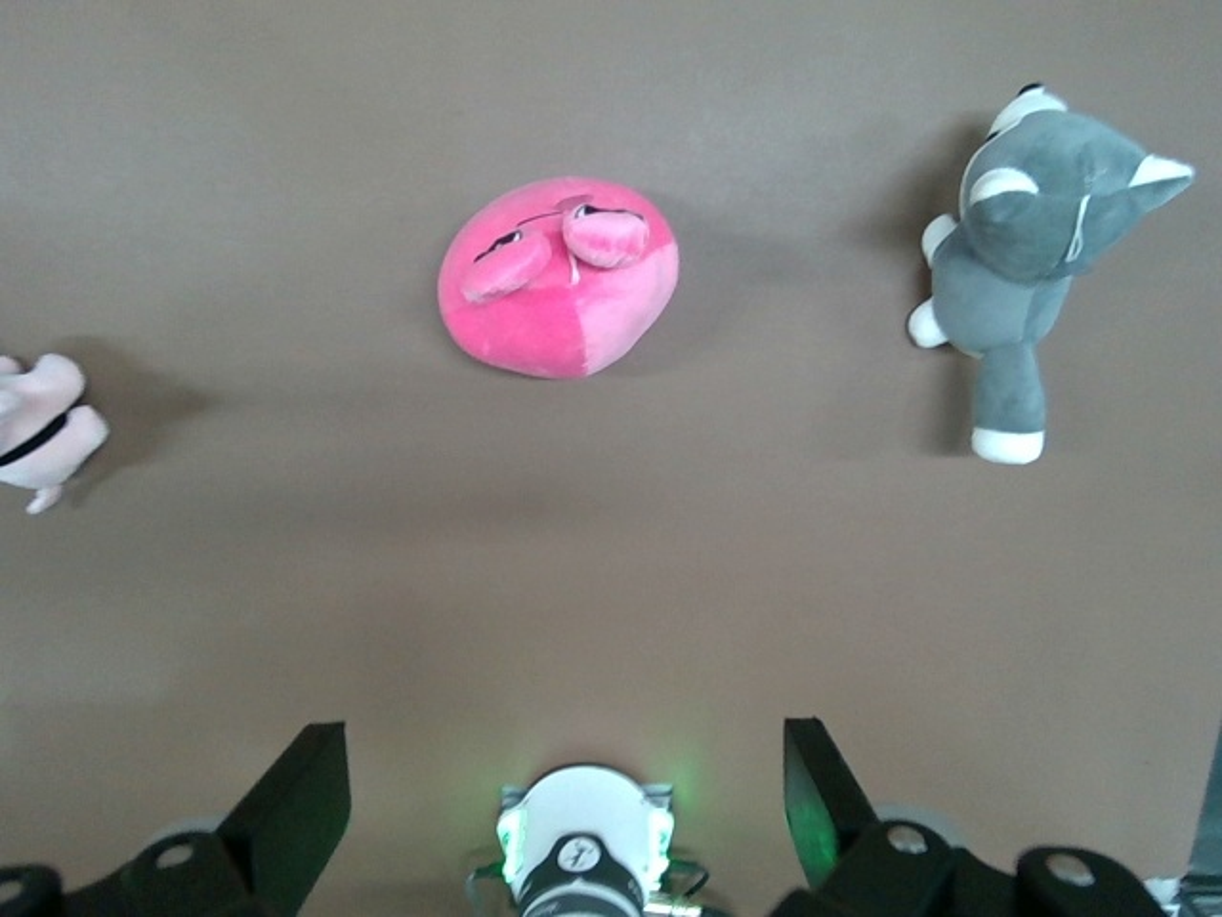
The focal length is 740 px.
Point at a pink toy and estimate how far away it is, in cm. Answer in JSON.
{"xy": [562, 272], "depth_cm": 49.6}
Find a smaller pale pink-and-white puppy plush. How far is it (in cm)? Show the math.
Position in the image: (48, 438)
Edges: (54, 354), (54, 503)
Size in the image = 503 - 354 = 149 px
Physical size ~ 14.0 cm
Depth = focal length * physical size / size in the image = 740 * 14.0 / 149 = 69.5 cm
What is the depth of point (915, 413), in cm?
68.6
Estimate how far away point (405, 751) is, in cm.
78.6
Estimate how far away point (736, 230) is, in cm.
64.3
